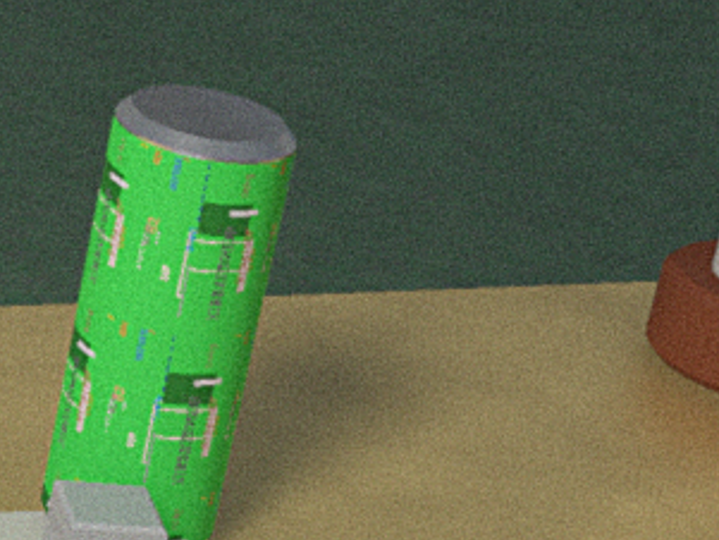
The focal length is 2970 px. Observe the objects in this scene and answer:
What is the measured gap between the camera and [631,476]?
1016mm

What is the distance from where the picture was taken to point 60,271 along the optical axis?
9.000 ft

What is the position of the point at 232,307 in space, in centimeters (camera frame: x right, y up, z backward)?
(-3.6, -1.1, -85.0)

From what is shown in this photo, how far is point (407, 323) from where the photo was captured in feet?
3.614

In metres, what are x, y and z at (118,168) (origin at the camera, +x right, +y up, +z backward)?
(-0.068, 0.029, -0.841)

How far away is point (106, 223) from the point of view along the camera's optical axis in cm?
84.8

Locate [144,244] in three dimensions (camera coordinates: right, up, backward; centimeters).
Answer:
(-6.1, 0.7, -83.9)

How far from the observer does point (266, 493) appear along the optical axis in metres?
0.941

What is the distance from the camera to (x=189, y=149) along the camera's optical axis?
828 millimetres

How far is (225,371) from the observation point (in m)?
0.860

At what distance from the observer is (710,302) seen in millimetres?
1095

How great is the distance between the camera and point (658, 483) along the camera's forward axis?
1.015 meters
